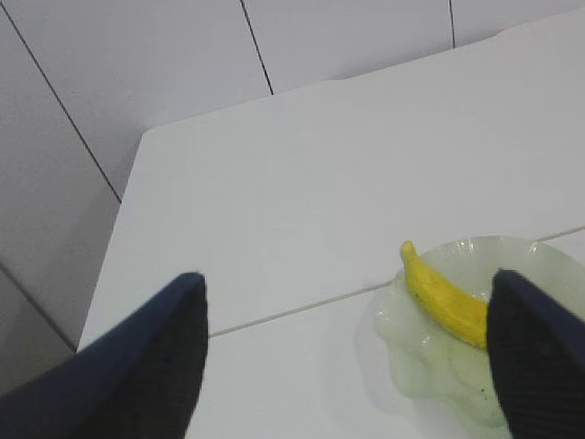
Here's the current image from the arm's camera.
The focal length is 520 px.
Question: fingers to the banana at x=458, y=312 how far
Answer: roughly 42.0 cm

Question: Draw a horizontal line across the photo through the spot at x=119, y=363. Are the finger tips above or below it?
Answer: The finger tips appear above the spot at x=119, y=363 in the photo.

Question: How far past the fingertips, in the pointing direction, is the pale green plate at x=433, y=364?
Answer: Still 30.1 cm.

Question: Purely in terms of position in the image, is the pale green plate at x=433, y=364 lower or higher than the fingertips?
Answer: The pale green plate at x=433, y=364 is lower in the image.

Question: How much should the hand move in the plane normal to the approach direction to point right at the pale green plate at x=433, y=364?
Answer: Go 8.8 cm to the right and 28.2 cm down.

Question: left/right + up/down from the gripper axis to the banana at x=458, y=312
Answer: To line the gripper up with the banana at x=458, y=312 in its own frame, it should move 11.5 cm to the right and 24.0 cm down.

